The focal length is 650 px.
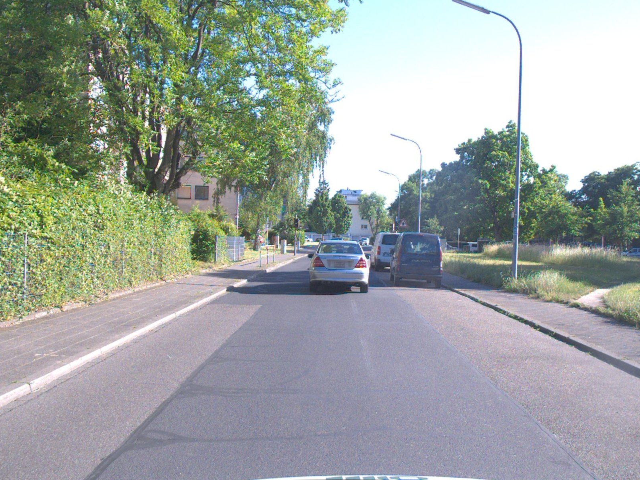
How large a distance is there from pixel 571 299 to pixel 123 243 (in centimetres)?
1118

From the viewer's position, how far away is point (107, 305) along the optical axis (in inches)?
521

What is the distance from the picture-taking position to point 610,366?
8385 millimetres

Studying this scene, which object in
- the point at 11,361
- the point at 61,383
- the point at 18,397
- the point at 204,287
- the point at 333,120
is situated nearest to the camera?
the point at 18,397

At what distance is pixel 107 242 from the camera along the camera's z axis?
14.6 meters

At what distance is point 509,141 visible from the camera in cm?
6538

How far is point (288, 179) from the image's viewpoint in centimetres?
4824

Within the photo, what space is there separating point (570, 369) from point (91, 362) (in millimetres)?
5895

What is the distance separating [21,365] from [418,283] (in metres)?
17.3

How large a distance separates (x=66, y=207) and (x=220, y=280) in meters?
9.34

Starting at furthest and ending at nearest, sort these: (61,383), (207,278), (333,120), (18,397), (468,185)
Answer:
(468,185) → (333,120) → (207,278) → (61,383) → (18,397)

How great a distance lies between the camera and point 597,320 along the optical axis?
41.7 ft

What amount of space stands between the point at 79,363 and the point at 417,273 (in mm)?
14989

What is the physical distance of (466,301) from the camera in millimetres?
16840

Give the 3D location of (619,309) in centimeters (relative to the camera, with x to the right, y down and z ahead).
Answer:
(621, 137, 1320)

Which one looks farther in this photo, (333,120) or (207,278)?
(333,120)

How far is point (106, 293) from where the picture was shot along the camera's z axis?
1461 centimetres

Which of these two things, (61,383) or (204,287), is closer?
(61,383)

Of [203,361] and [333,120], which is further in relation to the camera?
[333,120]

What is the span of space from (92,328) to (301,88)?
1275 cm

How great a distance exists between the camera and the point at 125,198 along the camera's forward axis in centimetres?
1622

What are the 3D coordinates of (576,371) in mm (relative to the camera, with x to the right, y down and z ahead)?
(3132, 1536, 7796)

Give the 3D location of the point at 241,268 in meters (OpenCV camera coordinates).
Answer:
(-3.46, 1.19, 28.74)
